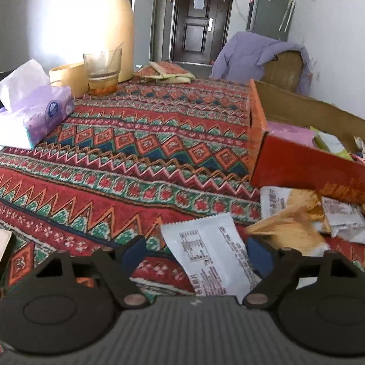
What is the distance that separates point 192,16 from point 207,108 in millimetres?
4509

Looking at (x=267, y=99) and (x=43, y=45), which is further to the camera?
(x=43, y=45)

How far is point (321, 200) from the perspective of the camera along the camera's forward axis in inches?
7.94

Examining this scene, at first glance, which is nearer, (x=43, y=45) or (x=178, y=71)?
(x=178, y=71)

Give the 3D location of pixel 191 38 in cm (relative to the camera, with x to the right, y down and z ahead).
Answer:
(12.1, -308.8, 372.7)

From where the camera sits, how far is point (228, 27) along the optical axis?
135.48 inches

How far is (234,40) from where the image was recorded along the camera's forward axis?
943 mm

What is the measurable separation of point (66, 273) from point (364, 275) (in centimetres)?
12.3

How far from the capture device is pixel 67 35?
2.007m

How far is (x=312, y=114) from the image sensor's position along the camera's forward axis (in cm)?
35.1

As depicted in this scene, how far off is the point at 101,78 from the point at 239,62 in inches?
34.59

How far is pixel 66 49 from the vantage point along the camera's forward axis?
2152mm

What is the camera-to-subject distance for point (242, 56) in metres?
0.960

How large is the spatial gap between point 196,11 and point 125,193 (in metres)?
4.751

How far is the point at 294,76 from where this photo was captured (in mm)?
945

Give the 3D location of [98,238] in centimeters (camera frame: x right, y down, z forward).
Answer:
(-7.4, 4.9, 17.0)

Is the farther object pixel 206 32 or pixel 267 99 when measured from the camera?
pixel 206 32
